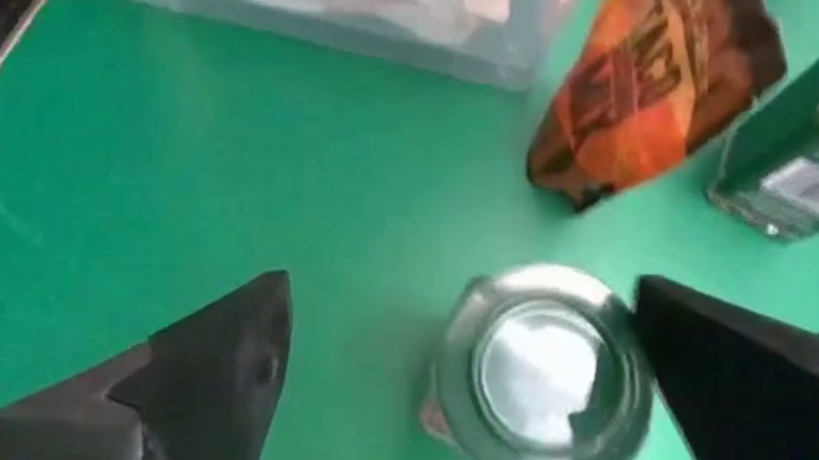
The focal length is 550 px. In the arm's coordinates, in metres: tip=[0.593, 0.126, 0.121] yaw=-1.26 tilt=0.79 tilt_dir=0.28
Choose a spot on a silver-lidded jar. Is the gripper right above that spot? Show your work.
Silver-lidded jar: at (545, 376)
Spot straight below the gripper: (469, 297)
Offset right in the picture ≈ 0.014 m
Offset up in the picture ≈ -0.015 m
Picture right, in the arm's axes = (cos(yaw), sin(yaw)) = (cos(-1.26), sin(-1.26)) = (0.306, -0.952)
Picture up, in the arm's axes = (-sin(yaw), cos(yaw)) = (0.952, 0.306)
Move = offset right × picture right + offset up × picture up = 0.014 × (0.306, -0.952) + (-0.015) × (0.952, 0.306) = (-0.010, -0.018) m
Target = tip + move = (0.593, 0.126) + (-0.010, -0.018) = (0.583, 0.108) m
Length of the move = √((-0.010)² + (-0.018)²) = 0.021 m
Lined up (within 0.02 m)? 0.021 ≥ 0.02, so no
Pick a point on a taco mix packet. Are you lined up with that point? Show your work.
Taco mix packet: at (651, 56)
Spot straight below the gripper: (469, 297)
Offset right in the picture ≈ 0.060 m
Offset up in the picture ≈ 0.080 m
Picture right, in the arm's axes = (cos(yaw), sin(yaw)) = (cos(-1.26), sin(-1.26)) = (0.306, -0.952)
Picture up, in the arm's axes = (-sin(yaw), cos(yaw)) = (0.952, 0.306)
Move = offset right × picture right + offset up × picture up = 0.060 × (0.306, -0.952) + 0.080 × (0.952, 0.306) = (0.095, -0.033) m
Target = tip + move = (0.593, 0.126) + (0.095, -0.033) = (0.688, 0.093) m
Length of the move = √(0.095² + (-0.033)²) = 0.101 m
Lined up (within 0.02 m)? 0.101 ≥ 0.02, so no
